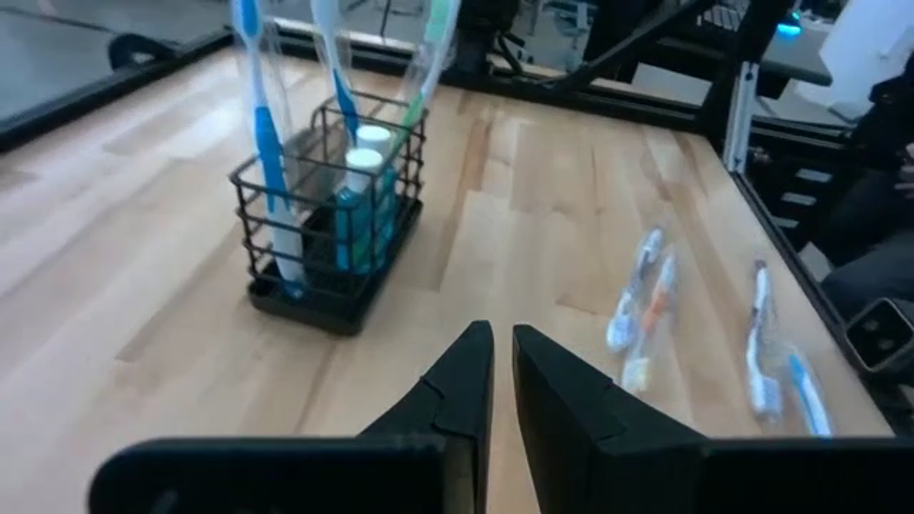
Operator: How much further along its pointing direction must the tool tip go to reach the level of the toothbrush at [264, 134]?
Robot: Roughly 172 millimetres
Operator: In this wrist-cam shot, should you move up or down to point straight at the toothbrush at [264, 134]?
Robot: Up
Operator: side-to-side offset of the toothbrush at [264, 134] from fingertips
Robot: Left 121 millimetres
